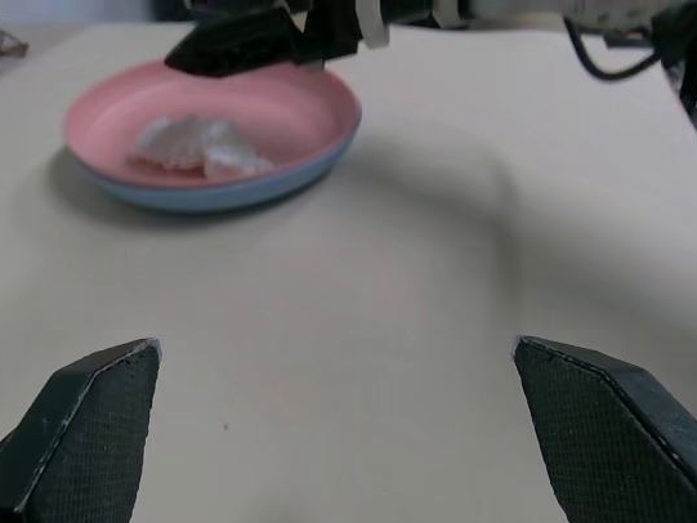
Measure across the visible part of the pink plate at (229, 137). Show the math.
True size ≈ 18.1 cm
Edges: (64, 132), (352, 141)
Size in pixels = √((352 - 64)² + (141 - 132)²) = 288 px
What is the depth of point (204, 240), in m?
0.281
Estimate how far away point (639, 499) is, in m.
0.065
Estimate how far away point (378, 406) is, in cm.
19.3
